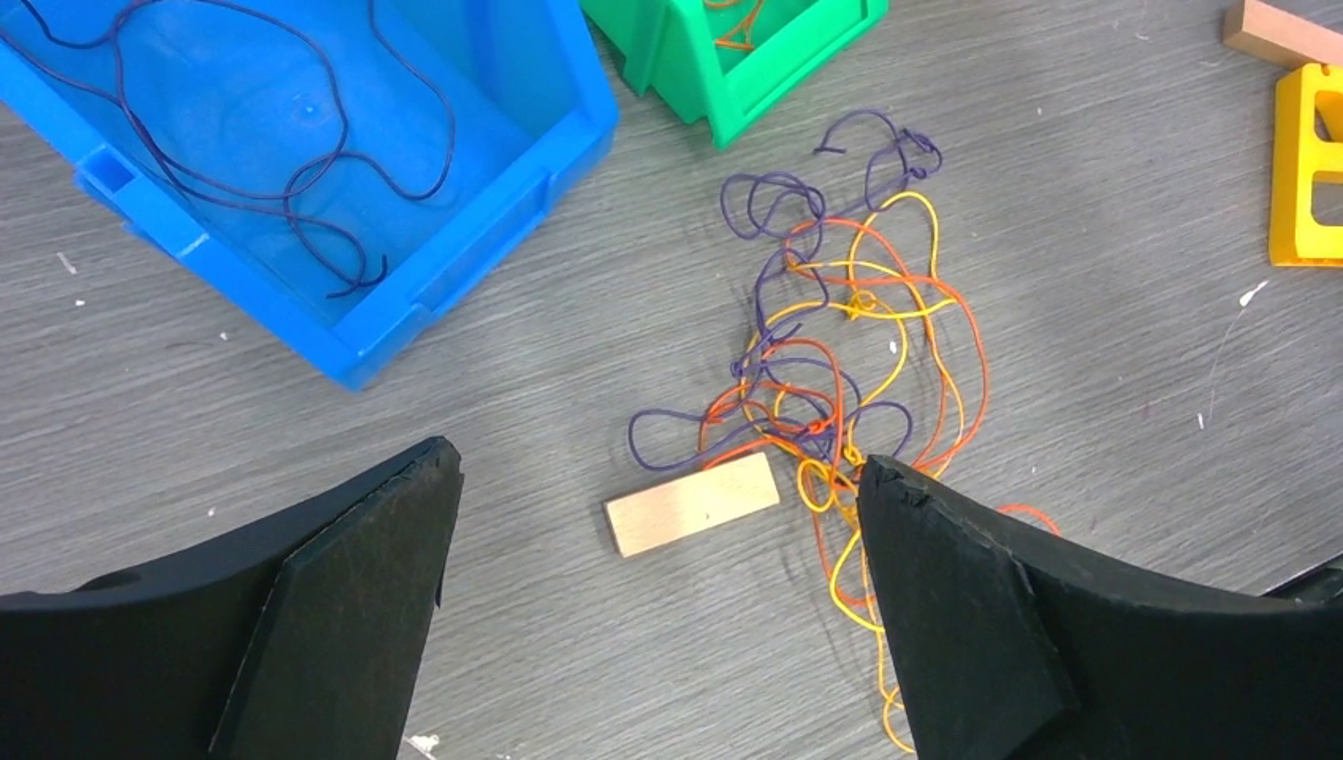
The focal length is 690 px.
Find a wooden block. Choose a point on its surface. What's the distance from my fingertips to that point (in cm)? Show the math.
Where the fingertips would meet: pixel (656, 466), depth ≈ 14.9 cm
Wooden block: pixel (688, 505), depth ≈ 29.8 cm
Ahead = object depth - fingertip depth = 29.8 - 14.9 = 14.9 cm
Right of the fingertips ≈ 1.0 cm
Down from the fingertips ≈ 3.6 cm
Distance = sqrt(ahead^2 + right^2 + down^2) = sqrt(14.9^2 + 1.0^2 + 3.6^2) = 15.4 cm
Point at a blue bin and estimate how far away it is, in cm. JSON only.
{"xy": [225, 87], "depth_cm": 30.0}
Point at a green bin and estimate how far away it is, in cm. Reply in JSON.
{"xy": [719, 86], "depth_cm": 29.4}
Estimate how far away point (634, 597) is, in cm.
30.1
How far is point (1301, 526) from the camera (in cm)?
37.5
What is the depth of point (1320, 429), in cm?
38.8
